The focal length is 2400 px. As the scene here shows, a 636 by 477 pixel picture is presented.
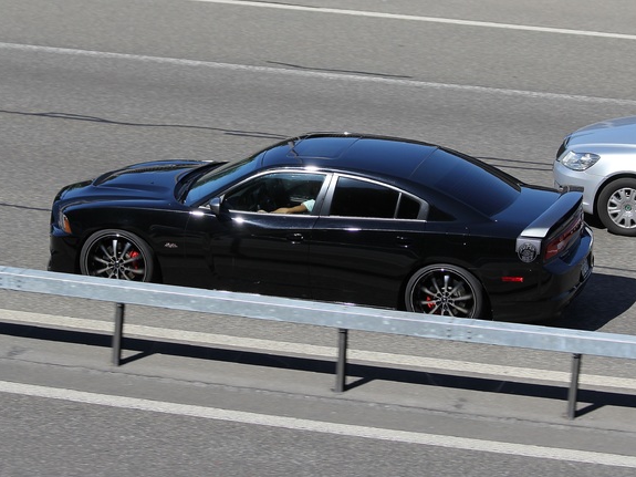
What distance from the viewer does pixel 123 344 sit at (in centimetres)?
1768

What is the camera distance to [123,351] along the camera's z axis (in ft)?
57.1

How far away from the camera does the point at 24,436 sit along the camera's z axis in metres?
14.7

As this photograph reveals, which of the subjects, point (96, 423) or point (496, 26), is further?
point (496, 26)

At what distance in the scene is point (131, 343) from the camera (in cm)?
1772

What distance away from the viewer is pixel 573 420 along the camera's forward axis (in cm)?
1564

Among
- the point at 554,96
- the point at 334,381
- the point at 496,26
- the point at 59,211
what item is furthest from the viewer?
the point at 496,26

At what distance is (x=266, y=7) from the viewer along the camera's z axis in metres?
38.1

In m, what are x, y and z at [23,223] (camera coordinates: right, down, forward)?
(-2.80, -0.15, 22.79)

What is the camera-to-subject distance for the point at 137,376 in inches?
648

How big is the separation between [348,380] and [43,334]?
2.59m

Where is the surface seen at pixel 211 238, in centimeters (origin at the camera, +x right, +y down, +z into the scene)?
(-85, 0, 1914)

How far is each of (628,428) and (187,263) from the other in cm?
504

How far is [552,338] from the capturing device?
15.1 meters

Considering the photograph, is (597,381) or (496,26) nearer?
(597,381)

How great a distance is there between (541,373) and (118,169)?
7.28 metres

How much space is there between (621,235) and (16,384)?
339 inches

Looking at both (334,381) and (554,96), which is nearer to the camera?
(334,381)

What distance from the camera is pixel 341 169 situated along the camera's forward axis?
18.9 m

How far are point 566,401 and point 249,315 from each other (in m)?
2.26

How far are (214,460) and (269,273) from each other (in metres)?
4.91

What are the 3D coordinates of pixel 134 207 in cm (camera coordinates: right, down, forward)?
(-150, -25, 1954)

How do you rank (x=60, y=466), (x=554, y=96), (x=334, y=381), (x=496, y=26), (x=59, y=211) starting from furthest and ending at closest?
(x=496, y=26) > (x=554, y=96) > (x=59, y=211) > (x=334, y=381) > (x=60, y=466)
